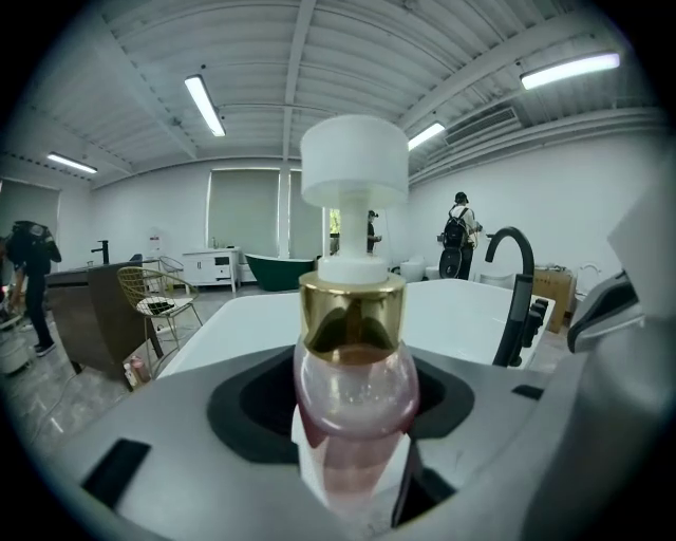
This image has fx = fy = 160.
**how far away is the spot at (274,237) from the camera in this shot
Answer in m.**
3.2

**how far away is the spot at (258,322) from the camera in this shot
Answer in m.**
0.6

**how far away is the spot at (239,244) from the camera in this shot
Answer in m.**
2.9

**how far away is the spot at (266,325) from the camera in this shot
Answer in m.**
0.6

**how far away is the spot at (435,272) from the camera in this shot
Answer in m.**
2.7

**how far away is the spot at (211,250) from the camera in this shot
Answer in m.**
2.3

**Determine whether the spot at (449,157) is located at a distance greater than 1.1 m from the camera.**
yes

